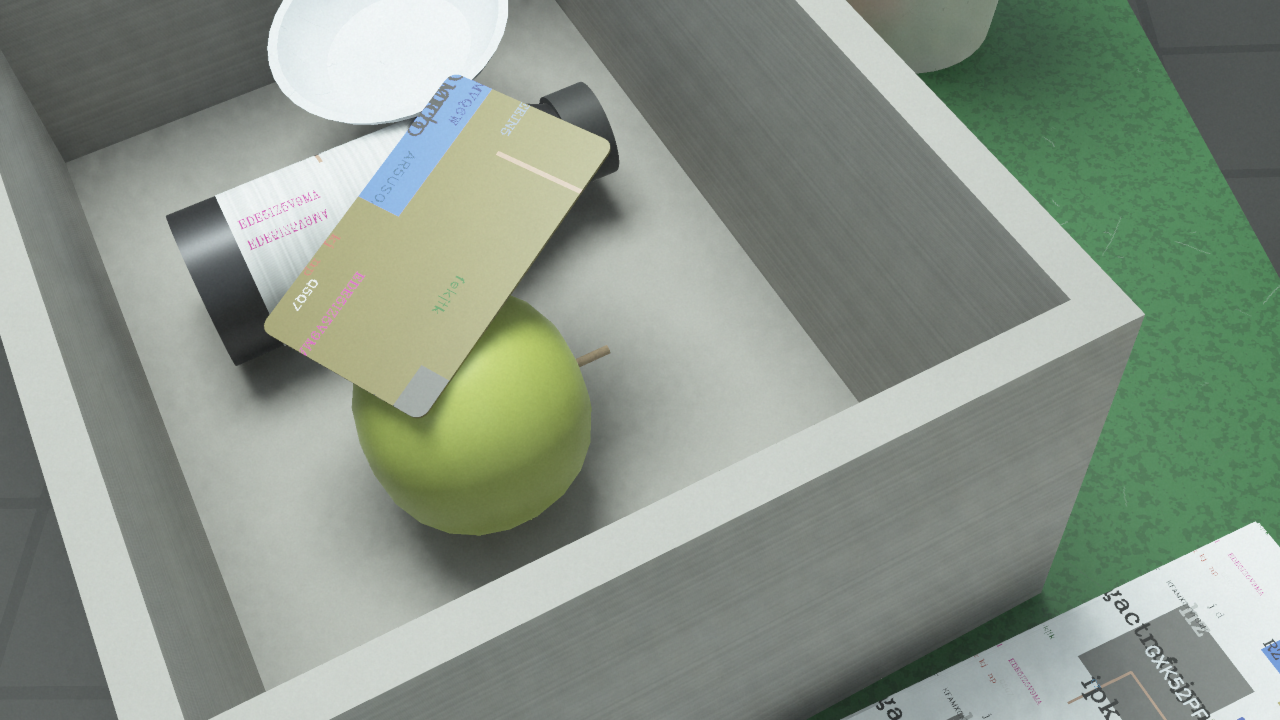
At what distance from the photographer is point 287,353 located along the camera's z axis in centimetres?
42.7

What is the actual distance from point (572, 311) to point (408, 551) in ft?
0.300

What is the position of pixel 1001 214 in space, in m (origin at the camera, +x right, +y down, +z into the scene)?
(0.074, -0.030, 0.288)

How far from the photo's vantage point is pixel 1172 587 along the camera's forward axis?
347 mm

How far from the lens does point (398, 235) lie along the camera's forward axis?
0.358 meters

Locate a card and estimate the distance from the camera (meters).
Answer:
(437, 243), 0.355 meters

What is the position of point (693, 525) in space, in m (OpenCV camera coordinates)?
(0.010, 0.030, 0.250)

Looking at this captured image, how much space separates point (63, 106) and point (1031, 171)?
1.044 feet

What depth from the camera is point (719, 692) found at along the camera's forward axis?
31.0 cm

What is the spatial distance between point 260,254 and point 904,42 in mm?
224

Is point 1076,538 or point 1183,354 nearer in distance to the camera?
point 1076,538

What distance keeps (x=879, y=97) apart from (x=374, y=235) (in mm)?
133

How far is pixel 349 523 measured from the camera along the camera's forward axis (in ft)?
1.281

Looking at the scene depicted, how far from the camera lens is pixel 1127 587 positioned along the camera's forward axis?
34.8 centimetres

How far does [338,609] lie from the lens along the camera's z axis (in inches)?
14.77

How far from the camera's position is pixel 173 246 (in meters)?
0.455

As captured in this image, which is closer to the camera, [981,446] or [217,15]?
[981,446]

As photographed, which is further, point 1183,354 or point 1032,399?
point 1183,354
